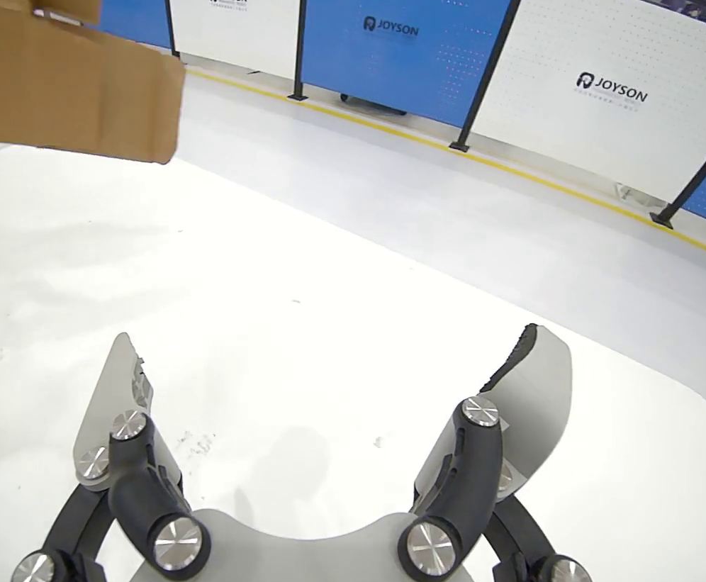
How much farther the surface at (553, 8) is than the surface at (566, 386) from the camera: 1.84 metres.
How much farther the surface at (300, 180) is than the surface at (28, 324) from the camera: 1.52 metres.
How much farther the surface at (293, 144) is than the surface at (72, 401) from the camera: 1.84 metres.
